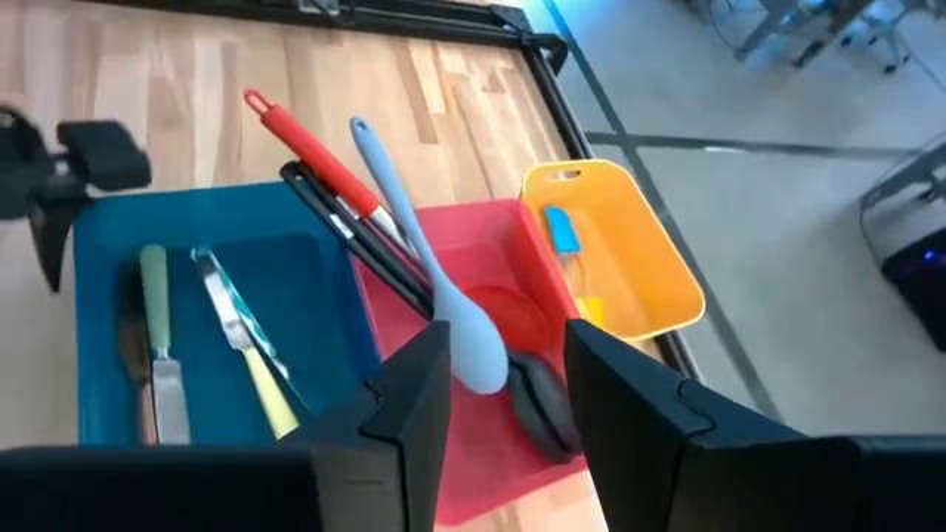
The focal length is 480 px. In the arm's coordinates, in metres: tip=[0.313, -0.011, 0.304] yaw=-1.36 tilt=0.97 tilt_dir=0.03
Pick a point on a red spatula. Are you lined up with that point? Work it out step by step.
Red spatula: at (320, 163)
Going straight down, the gripper lands at: (378, 512)
Gap right in the image ≈ -0.082 m
Gap up in the image ≈ 0.231 m
Image right, in the arm's axes = (cos(yaw), sin(yaw)) = (cos(-1.36), sin(-1.36)) = (0.209, -0.978)
Image up, in the arm's axes = (-sin(yaw), cos(yaw)) = (0.978, 0.209)
Move = gap right * image right + gap up * image up = -0.082 * (0.209, -0.978) + 0.231 * (0.978, 0.209) = (0.209, 0.128) m
Target = tip + move = (0.313, -0.011) + (0.209, 0.128) = (0.522, 0.117) m
Distance to move = sqrt(0.209^2 + 0.128^2) = 0.245 m
Lined up (within 0.02 m)? 0.245 >= 0.02, so no
